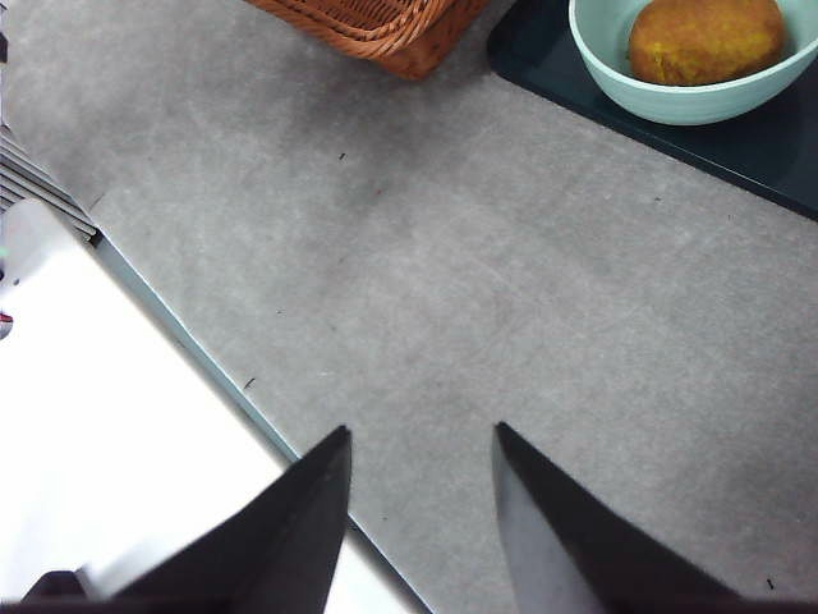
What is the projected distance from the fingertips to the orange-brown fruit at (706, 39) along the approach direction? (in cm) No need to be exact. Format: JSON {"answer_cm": 19}
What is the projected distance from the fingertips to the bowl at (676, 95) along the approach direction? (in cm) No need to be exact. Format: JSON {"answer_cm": 16}
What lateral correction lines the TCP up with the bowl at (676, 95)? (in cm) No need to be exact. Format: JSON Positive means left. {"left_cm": -11}
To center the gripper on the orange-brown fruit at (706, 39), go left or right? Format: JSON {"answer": "right"}
